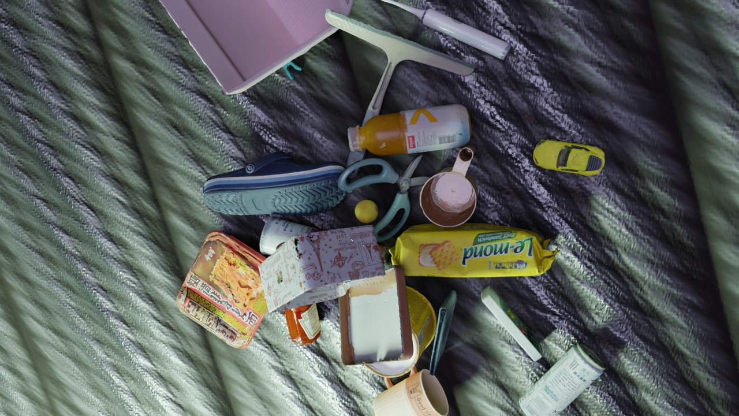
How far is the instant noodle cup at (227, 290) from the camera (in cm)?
97.3
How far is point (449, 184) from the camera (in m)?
0.785
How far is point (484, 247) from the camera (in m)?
0.780
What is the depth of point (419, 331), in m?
0.844
